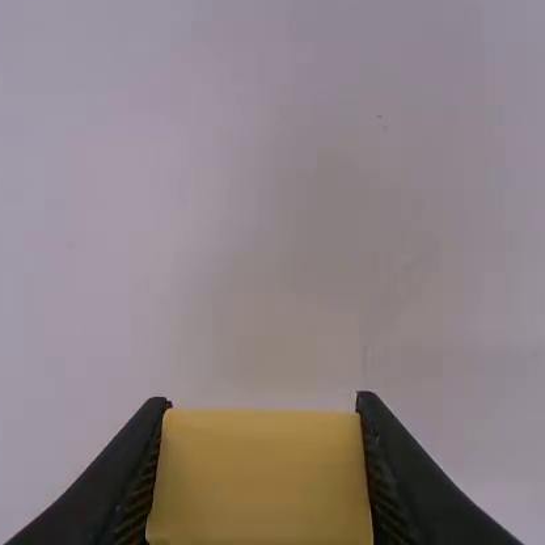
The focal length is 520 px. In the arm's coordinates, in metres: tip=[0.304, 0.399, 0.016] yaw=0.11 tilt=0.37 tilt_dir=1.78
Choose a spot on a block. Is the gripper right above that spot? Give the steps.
Block: pixel (262, 480)
Where the gripper would land: (259, 424)
Error right in the picture ≈ 0.001 m
Error up in the picture ≈ 0.000 m
Picture right, in the arm's axes = (cos(yaw), sin(yaw)) = (cos(0.11), sin(0.11)) = (0.994, 0.110)
Picture up, in the arm's axes = (-sin(yaw), cos(yaw)) = (-0.110, 0.994)
Move = error right × picture right + error up × picture up = 0.001 × (0.994, 0.110) + 0.000 × (-0.110, 0.994) = (0.001, 0.000) m
Goal = tip + move = (0.304, 0.399) + (0.001, 0.000) = (0.305, 0.399) m
Distance to move = √(0.001² + 0.000²) = 0.001 m
Lined up (within 0.02 m)? 0.001 < 0.02, so yes
